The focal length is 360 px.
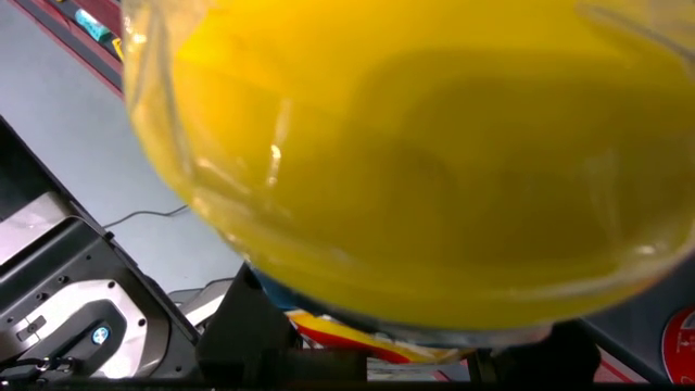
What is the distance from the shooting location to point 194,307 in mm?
930

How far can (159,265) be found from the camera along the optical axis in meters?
1.25

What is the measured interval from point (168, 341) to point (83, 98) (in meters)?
1.57

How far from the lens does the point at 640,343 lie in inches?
7.91

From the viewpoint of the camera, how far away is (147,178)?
53.41 inches

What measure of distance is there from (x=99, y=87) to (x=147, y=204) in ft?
2.03

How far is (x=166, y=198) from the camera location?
132.2 centimetres

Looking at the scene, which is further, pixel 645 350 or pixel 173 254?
pixel 173 254

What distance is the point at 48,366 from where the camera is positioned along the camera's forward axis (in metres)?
0.35

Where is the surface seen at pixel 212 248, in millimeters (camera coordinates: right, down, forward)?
(-464, 184, 1243)

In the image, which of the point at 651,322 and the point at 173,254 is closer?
the point at 651,322

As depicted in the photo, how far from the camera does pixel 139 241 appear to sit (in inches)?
50.96

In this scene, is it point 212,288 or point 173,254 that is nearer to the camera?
point 212,288

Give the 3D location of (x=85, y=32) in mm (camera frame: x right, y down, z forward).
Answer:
(-709, -444, 971)

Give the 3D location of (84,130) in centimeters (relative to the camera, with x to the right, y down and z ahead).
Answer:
(-107.3, -26.4, 146.2)

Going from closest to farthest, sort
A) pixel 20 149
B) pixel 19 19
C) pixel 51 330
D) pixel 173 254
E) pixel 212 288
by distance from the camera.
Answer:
pixel 51 330
pixel 20 149
pixel 212 288
pixel 173 254
pixel 19 19

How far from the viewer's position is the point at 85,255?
0.42m

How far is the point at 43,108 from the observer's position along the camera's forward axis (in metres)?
1.52

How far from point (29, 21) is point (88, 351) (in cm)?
207.7

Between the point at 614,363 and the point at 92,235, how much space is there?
508mm

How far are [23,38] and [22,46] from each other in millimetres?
45

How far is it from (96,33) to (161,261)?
0.73 meters

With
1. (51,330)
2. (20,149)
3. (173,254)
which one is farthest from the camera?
(173,254)
